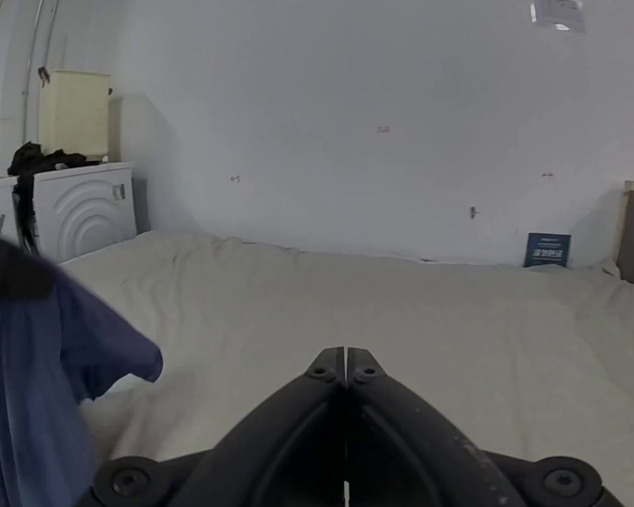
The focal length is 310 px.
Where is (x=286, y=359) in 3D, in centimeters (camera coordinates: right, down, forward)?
(-5.8, 19.3, 55.0)

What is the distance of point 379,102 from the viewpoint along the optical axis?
3.307ft

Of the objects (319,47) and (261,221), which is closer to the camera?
(319,47)

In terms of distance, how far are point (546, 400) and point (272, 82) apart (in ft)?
4.311

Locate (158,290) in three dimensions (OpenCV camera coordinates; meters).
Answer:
(-0.433, 0.109, 0.792)

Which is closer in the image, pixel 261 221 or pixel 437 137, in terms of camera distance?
pixel 437 137

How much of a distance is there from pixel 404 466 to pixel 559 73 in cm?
124.3

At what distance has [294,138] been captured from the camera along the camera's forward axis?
45.79 inches

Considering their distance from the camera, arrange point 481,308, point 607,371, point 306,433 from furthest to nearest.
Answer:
point 481,308
point 607,371
point 306,433

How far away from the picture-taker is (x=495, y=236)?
39.11 inches

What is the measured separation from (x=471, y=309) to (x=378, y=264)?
392mm

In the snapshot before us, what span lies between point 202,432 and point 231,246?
0.875m

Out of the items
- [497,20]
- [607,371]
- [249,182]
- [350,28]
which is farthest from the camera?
[249,182]

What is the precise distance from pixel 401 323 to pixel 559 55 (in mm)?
1058

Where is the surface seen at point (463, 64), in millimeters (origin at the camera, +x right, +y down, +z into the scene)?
(495, -647, 857)

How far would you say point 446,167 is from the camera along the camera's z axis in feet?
3.255

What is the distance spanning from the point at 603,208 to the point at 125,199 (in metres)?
2.090

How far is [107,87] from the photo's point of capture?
130.9 centimetres

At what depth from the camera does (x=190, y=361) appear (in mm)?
529

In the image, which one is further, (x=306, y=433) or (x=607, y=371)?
(x=607, y=371)

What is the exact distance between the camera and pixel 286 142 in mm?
1179

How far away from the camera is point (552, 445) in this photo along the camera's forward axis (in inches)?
11.51

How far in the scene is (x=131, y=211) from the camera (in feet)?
4.695
